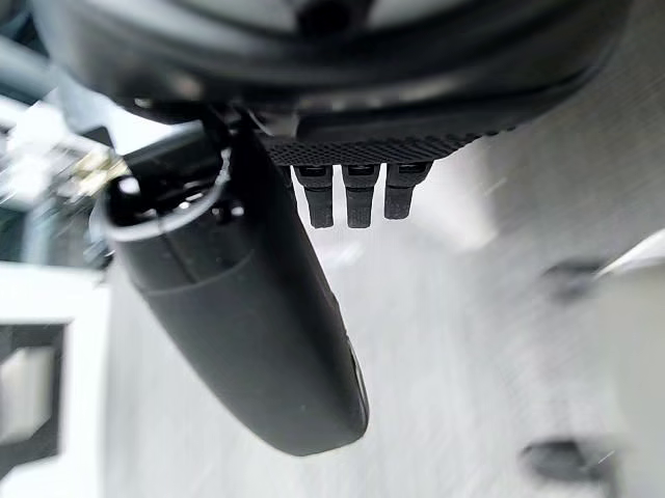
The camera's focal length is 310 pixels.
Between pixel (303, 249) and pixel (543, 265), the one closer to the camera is pixel (303, 249).
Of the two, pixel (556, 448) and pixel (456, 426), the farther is pixel (456, 426).
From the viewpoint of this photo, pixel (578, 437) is 487mm away.
